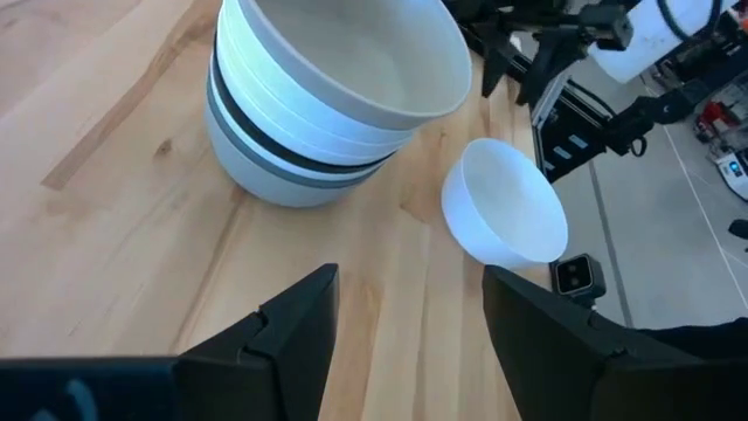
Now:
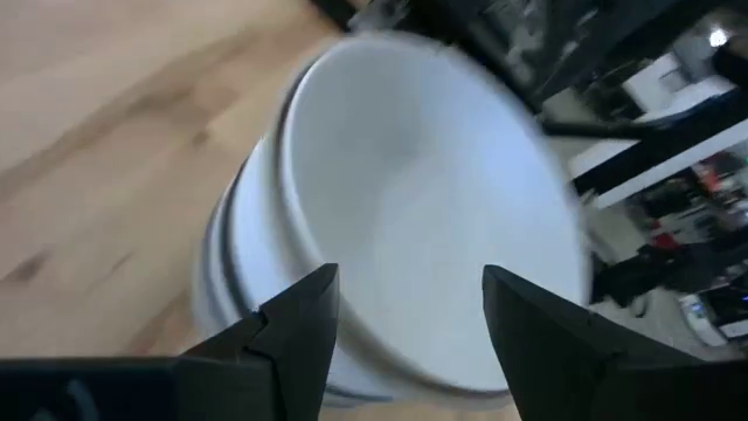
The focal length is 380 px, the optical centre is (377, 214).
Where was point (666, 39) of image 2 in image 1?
moved
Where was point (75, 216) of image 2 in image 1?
[176, 115]
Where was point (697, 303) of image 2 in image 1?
[734, 162]
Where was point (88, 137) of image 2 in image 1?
[163, 62]
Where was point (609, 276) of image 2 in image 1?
[608, 128]
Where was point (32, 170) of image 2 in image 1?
[141, 88]
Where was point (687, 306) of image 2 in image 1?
[726, 167]
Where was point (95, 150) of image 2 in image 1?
[171, 70]
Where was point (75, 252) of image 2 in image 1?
[184, 136]
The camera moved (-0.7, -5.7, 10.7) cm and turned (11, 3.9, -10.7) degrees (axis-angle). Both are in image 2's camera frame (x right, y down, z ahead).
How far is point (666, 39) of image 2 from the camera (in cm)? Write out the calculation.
Same point in image 1: it moved, so can't triangulate
Depth ~ 18.2 cm
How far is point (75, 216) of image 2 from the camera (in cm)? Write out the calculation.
Same point in image 1: (176, 115)
Lens distortion: small
Corrected for the turn = (176, 115) rotated by (-11, -3.9, 10.7) degrees = (166, 150)
Disparity in x = 166 - 75 = 91 px
Pixels from centre = 166 - 377 = -211 px
Depth = (focal length * move right - pixels from centre * move ahead) / disparity = (380 * (-0.7) - (-211) * 10.7) / 91 = (-266 - (-2257.7)) / 91 = 1991.7 / 91 = 21.9 cm
